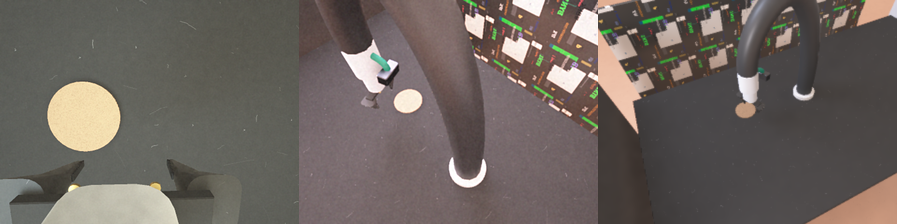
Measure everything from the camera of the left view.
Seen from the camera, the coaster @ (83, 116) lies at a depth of 8 in.
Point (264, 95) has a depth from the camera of 8 in.
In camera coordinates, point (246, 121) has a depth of 8 in.
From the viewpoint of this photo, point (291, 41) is 8 in away.
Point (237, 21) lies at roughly 8 in from the camera.
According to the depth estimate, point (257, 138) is 8 in from the camera.
